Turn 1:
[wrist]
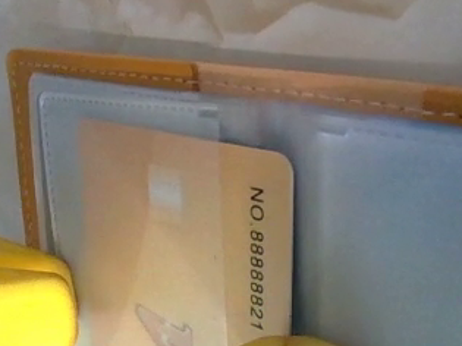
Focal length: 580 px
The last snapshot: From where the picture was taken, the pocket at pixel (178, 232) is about 10.6 cm away.
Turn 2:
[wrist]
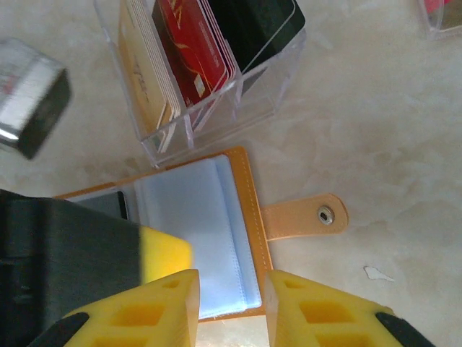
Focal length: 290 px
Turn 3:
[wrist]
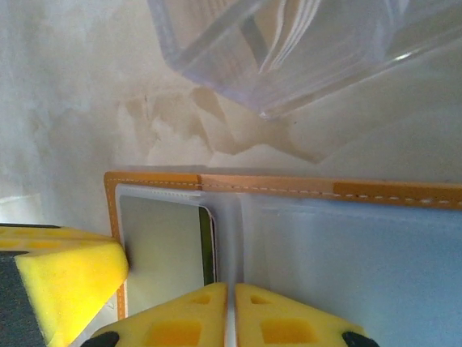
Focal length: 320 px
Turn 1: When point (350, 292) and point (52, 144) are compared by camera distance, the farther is point (52, 144).
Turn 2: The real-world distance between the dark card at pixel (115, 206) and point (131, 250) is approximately 9.5 cm.
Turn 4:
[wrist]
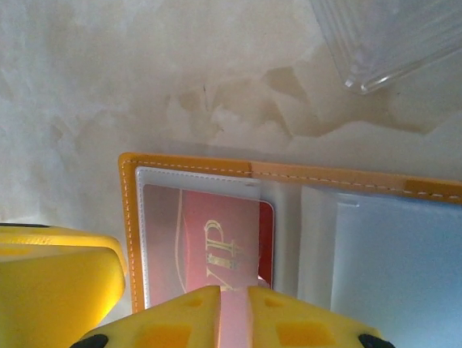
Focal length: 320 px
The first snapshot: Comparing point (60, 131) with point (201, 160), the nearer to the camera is point (201, 160).
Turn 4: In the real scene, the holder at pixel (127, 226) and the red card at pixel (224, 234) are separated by 5.0 cm, point to point.
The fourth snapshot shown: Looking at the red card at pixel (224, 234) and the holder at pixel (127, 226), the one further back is the holder.
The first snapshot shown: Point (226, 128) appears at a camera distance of 9.5 cm.
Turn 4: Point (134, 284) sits 13.8 cm from the camera.
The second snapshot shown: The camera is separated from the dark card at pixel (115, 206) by 19.6 cm.
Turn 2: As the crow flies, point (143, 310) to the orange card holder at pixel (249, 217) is 11.5 cm.
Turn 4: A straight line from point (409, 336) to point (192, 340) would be 5.2 cm long.
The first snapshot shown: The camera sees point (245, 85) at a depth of 9.5 cm.
